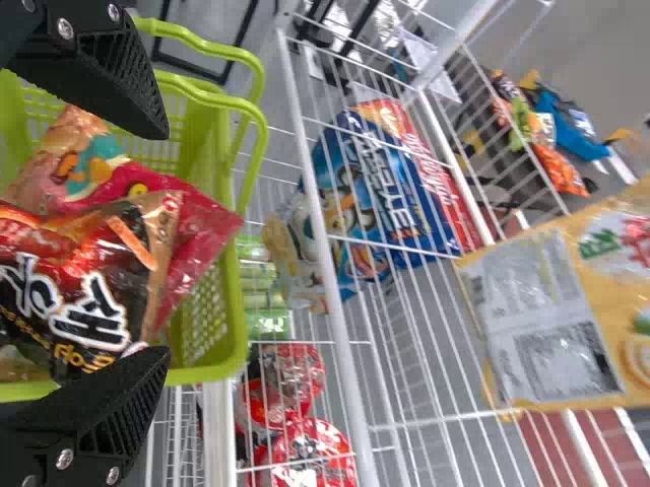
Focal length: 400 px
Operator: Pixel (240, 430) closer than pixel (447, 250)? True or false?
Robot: False.
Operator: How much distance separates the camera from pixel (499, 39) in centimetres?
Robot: 179.0
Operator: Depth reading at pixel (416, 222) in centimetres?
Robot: 51.6
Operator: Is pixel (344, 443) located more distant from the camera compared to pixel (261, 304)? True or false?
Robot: False.
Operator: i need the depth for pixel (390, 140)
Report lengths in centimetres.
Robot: 56.9
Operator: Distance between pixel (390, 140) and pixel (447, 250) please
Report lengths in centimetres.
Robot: 18.1
